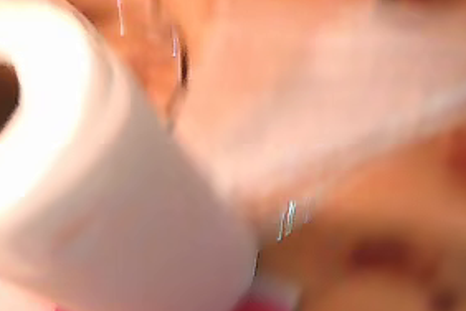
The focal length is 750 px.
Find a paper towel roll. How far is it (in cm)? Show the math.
Location: (19, 141)
Edge pixels: (3, 275), (130, 77)
Apparent size = √((130 - 3)² + (275 - 77)²) = 235 px
Actual size ≈ 8.5 cm
Depth = focal length × actual size / apparent size = 750 × 8.5 / 235 = 27.1 cm
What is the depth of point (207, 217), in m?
0.341
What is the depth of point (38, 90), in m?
0.256
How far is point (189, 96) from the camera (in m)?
0.501
